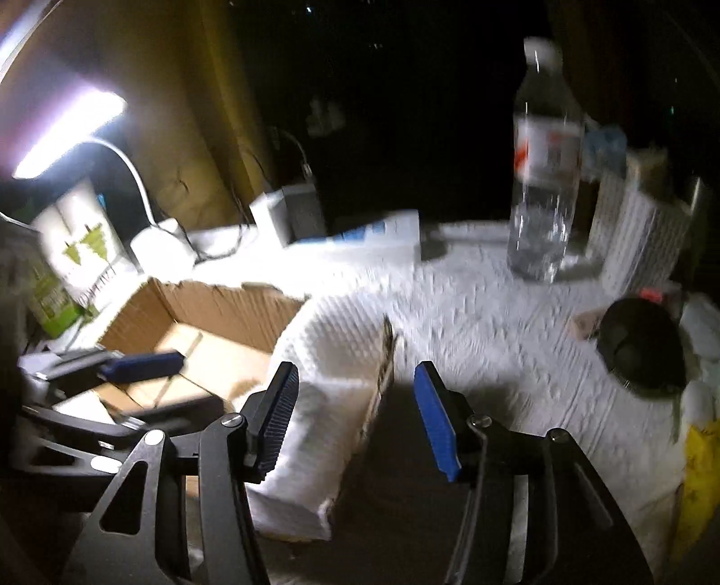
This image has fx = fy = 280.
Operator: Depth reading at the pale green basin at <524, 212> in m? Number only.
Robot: not in this picture
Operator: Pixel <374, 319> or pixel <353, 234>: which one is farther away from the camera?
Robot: pixel <353, 234>
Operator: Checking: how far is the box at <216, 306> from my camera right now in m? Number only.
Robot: 0.217
